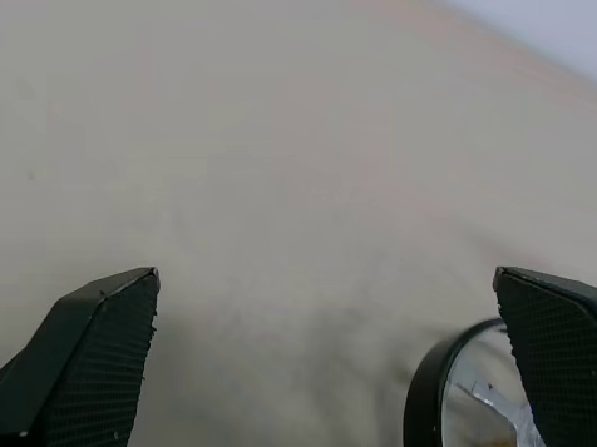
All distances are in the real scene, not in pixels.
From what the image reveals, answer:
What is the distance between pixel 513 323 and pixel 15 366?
85 millimetres

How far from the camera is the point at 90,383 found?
6.7cm

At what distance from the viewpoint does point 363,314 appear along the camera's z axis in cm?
18.7

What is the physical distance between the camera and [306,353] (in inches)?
6.54

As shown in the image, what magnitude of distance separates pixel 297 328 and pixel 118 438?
9.9 centimetres

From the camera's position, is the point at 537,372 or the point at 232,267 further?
the point at 232,267

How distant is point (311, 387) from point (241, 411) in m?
0.027

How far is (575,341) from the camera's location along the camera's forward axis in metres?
0.075

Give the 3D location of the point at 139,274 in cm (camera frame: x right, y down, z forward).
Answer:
(-3.0, 1.0, 9.3)

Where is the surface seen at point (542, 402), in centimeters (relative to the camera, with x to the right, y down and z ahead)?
(4.2, 3.1, 8.3)

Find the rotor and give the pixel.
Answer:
[489,442]

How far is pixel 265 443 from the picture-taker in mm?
138

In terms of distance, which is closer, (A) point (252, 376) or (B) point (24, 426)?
(B) point (24, 426)

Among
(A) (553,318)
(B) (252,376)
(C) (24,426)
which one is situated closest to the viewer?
(C) (24,426)

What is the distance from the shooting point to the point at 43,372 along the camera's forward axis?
0.200 feet

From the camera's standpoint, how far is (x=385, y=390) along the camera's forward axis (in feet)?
0.549

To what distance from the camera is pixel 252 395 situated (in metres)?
0.146
